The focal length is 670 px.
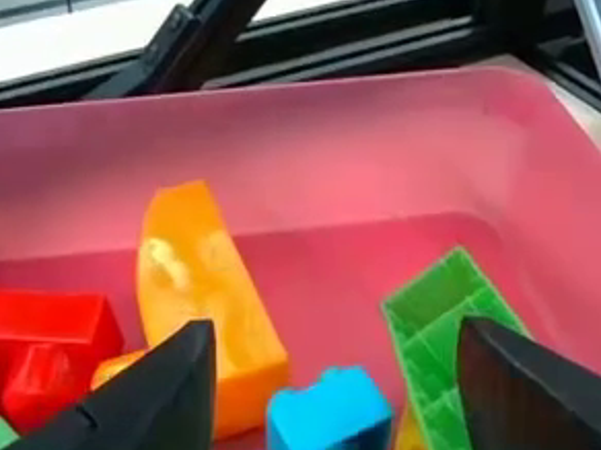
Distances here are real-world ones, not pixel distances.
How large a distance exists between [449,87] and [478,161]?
34 millimetres

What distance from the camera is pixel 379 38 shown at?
395mm

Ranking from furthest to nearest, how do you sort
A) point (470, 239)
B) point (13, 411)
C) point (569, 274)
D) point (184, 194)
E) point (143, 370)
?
point (470, 239) > point (184, 194) > point (569, 274) > point (13, 411) > point (143, 370)

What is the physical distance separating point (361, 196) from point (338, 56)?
122mm

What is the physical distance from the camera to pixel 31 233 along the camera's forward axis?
0.267m

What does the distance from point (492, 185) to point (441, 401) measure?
0.156 meters

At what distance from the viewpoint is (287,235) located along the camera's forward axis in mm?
286

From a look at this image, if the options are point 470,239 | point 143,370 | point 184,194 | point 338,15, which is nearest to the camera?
point 143,370

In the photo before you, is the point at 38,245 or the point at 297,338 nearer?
the point at 297,338

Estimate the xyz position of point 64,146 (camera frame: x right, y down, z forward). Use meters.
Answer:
(-0.091, -0.030, 0.254)

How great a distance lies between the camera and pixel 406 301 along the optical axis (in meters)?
0.173

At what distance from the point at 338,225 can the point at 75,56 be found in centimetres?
21.6

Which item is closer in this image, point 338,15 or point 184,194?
point 184,194

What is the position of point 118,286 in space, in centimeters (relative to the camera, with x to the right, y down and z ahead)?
(-7.2, 2.4, 26.1)

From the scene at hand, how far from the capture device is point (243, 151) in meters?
0.270

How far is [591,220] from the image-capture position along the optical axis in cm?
22.3

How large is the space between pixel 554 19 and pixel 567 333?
226mm

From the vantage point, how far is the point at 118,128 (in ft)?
0.837

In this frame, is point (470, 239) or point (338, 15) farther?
point (338, 15)

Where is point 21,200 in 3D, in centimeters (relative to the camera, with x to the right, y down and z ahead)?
(-11.1, -1.0, 26.0)

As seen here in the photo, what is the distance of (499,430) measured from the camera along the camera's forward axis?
0.090 m

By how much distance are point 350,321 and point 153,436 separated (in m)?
0.187

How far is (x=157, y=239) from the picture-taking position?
0.783ft
